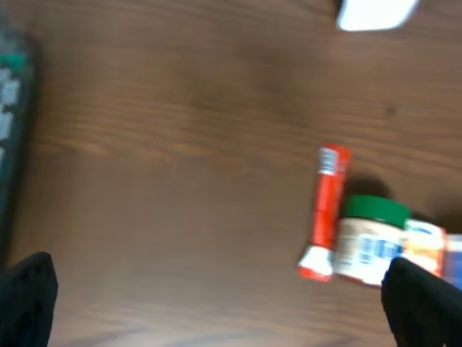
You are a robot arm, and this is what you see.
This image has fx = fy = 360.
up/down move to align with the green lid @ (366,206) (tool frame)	13.5 cm down.
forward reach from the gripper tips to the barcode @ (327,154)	30.6 cm.
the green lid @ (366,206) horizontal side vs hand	Right.
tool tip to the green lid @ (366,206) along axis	22.5 cm.
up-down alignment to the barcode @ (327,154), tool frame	11.6 cm down.
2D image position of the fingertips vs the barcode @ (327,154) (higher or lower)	Lower.
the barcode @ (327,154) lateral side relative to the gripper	Right.
